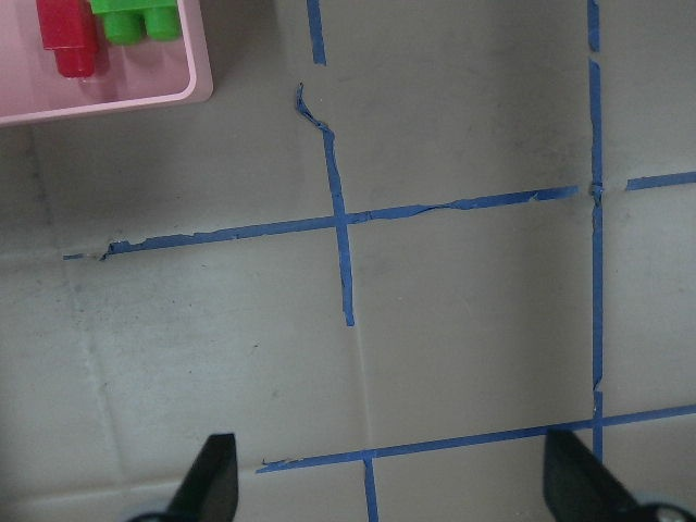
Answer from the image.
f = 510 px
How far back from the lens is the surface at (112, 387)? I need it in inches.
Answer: The camera is 19.0 in from the surface at (112, 387).
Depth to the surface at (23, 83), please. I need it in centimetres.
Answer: Around 42.1 cm.
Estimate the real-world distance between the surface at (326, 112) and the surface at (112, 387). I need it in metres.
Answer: The distance is about 0.328 m.
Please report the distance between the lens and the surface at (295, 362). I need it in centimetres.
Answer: About 48.7 cm.
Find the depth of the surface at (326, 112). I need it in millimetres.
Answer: About 438 mm from the camera.
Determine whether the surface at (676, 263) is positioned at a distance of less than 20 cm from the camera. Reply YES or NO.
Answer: NO.
